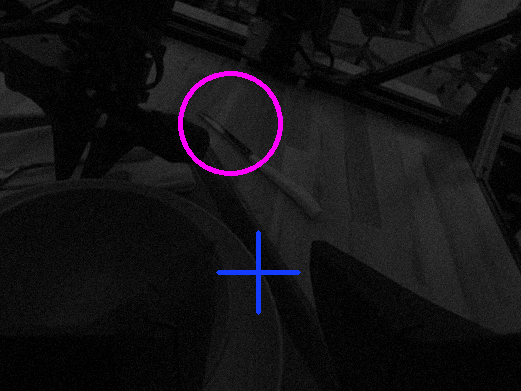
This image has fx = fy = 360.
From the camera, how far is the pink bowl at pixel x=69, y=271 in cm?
About 23.3cm.

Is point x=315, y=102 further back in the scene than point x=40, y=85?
Yes.

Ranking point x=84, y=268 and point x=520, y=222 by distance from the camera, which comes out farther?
Point x=520, y=222.

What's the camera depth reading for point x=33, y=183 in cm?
About 31.0cm.

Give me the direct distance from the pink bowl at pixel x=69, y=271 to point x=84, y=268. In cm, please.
About 0.9cm.

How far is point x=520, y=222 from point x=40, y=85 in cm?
About 87.0cm.

